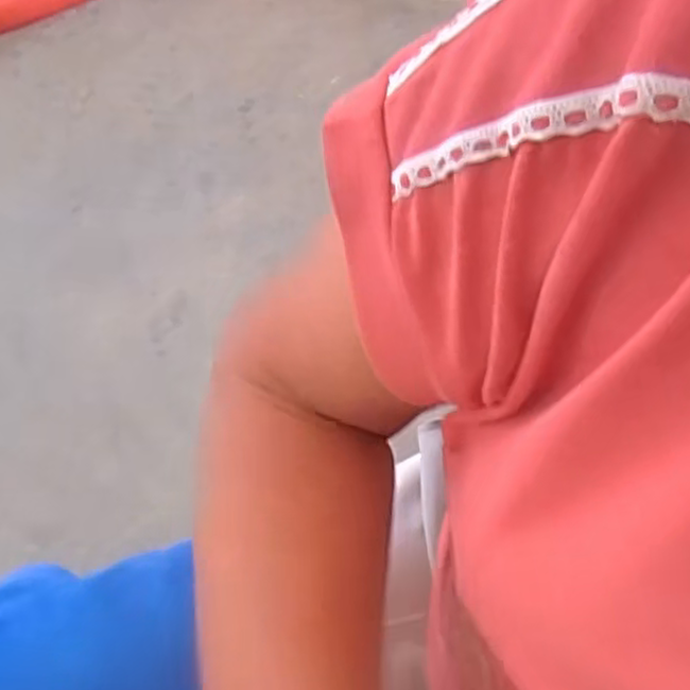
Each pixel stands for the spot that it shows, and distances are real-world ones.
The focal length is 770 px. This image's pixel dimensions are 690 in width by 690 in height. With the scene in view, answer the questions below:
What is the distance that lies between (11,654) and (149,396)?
1.944 feet

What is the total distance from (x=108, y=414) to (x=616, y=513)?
83.9cm

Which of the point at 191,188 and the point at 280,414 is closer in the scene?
the point at 280,414

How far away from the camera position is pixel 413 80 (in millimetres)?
219

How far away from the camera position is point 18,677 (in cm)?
38.5

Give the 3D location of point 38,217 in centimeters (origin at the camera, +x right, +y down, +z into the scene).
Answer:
(-43.6, -18.6, 114.4)

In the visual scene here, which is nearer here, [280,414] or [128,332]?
[280,414]

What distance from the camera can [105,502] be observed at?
2.904ft

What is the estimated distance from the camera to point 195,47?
52.46 inches

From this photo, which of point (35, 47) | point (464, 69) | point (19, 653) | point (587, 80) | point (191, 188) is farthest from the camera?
point (35, 47)

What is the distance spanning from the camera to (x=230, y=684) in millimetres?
264

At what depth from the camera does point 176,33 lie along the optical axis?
4.426ft

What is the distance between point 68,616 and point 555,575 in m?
0.271

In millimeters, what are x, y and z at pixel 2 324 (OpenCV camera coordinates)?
(-445, -31, 1065)

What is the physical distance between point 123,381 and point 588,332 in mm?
862

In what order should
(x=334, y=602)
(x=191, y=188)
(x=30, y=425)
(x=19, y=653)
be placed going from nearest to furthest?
(x=334, y=602) < (x=19, y=653) < (x=30, y=425) < (x=191, y=188)

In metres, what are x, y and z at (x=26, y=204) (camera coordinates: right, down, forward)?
(-0.457, -0.206, 1.151)

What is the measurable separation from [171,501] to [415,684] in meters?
0.504

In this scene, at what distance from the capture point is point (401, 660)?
41.9cm

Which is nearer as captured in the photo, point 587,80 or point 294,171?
point 587,80

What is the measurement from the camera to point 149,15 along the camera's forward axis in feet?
4.552

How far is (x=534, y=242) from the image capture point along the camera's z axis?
199 millimetres

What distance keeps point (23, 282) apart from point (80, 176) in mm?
190
